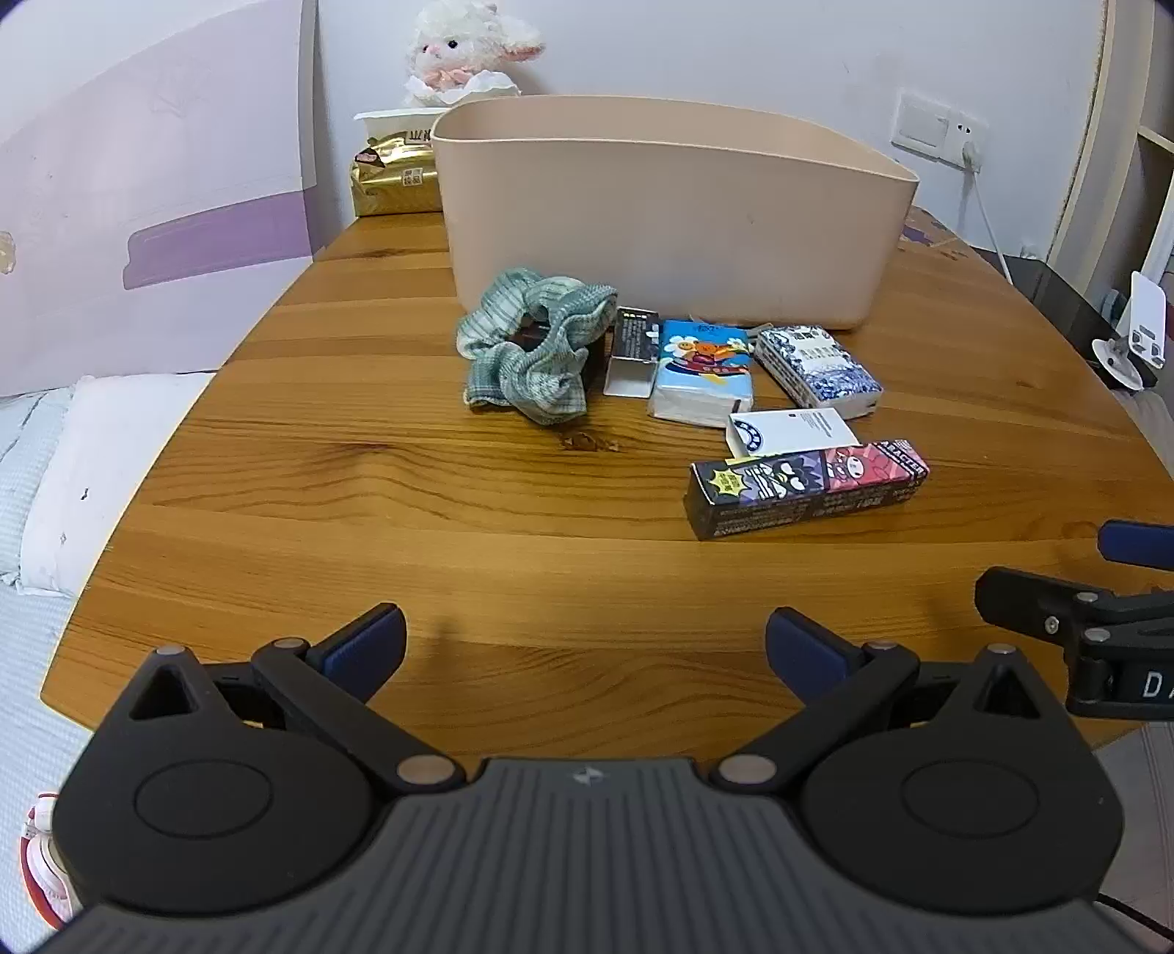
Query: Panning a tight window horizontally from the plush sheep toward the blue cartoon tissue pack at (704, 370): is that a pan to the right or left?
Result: right
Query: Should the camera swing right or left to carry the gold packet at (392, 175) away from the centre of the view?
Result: right
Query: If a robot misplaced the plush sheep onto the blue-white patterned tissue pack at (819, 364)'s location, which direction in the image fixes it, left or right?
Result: left
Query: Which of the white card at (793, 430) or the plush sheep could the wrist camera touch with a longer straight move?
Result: the plush sheep
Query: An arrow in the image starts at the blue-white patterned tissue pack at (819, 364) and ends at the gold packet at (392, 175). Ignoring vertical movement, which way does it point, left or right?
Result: left
